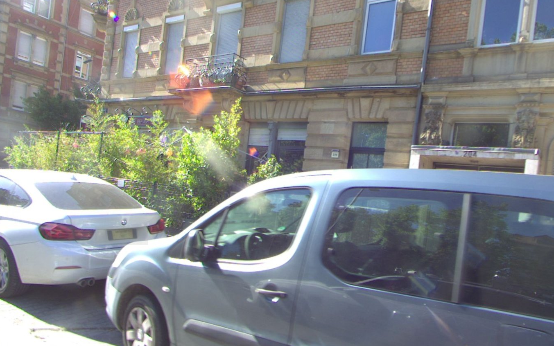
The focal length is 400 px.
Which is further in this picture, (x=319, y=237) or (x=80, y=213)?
(x=80, y=213)

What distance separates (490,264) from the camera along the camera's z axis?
6.18 feet

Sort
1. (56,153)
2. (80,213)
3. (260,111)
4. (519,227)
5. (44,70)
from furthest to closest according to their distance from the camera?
(44,70) > (56,153) > (260,111) > (80,213) > (519,227)

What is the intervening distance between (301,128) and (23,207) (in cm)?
853

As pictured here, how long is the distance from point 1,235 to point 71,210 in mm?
818

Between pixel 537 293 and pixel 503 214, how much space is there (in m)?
0.59

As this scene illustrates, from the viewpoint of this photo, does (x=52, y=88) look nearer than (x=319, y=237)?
No

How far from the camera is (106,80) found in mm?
18404

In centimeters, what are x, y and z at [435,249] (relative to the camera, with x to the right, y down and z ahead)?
(80, 37, 195)

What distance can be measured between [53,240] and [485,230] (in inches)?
170

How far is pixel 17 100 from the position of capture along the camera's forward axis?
104 ft

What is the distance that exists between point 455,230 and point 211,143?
7.50 meters

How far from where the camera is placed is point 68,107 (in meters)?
29.6

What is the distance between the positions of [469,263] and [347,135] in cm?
942

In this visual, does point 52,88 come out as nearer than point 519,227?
No

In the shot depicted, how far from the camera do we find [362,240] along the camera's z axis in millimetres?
2324

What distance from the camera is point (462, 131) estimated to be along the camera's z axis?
11.8m

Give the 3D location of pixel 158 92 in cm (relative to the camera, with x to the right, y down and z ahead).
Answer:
(-449, -295, 1617)

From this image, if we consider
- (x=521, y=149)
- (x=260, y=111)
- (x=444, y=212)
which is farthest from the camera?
(x=260, y=111)

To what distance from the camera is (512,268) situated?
1.84 meters

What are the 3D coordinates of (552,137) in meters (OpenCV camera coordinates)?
(5.84, -0.74, 8.25)

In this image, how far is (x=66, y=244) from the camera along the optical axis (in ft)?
14.8

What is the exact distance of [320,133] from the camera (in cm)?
1157
